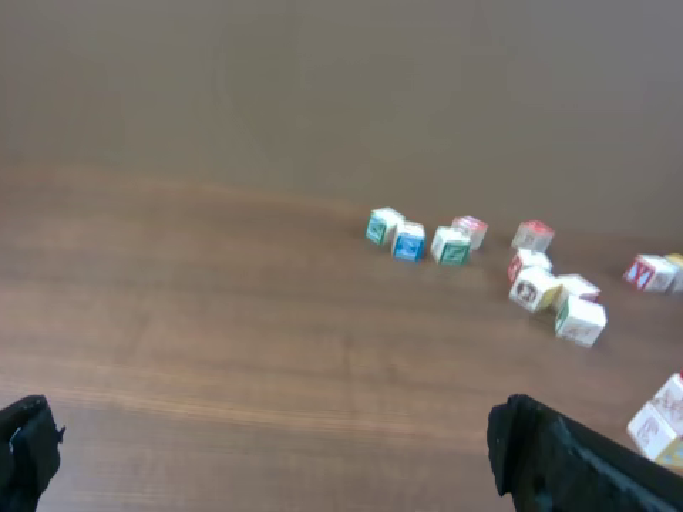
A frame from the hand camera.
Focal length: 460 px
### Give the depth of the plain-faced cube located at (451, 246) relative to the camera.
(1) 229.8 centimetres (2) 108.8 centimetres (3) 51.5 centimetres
(3)

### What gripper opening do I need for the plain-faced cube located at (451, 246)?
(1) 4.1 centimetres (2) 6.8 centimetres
(1)

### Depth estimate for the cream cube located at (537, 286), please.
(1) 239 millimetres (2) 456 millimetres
(2)

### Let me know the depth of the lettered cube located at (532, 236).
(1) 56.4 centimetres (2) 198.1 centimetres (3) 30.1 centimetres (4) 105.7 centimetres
(1)

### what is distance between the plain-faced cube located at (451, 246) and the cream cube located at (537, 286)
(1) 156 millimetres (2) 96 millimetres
(2)

